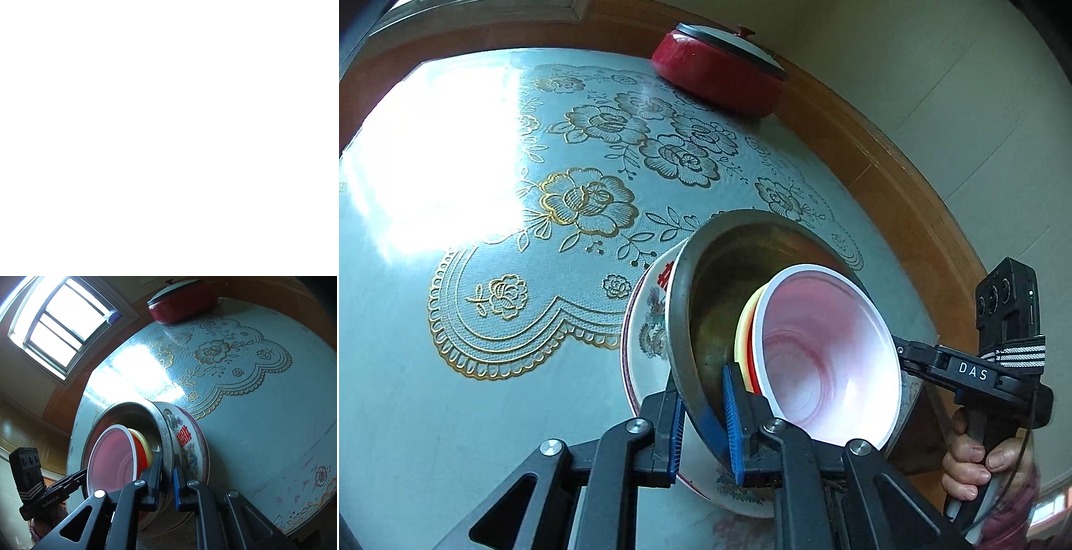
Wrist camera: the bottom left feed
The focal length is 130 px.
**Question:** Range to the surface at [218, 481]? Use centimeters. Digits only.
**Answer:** 13.6

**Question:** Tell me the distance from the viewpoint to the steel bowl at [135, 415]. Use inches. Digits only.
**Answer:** 6.5

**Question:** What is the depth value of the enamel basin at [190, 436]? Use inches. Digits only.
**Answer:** 4.9

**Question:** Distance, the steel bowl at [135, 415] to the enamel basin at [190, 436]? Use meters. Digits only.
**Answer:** 0.078

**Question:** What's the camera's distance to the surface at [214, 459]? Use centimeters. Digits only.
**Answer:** 15.1

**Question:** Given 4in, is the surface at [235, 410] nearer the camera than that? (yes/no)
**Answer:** no

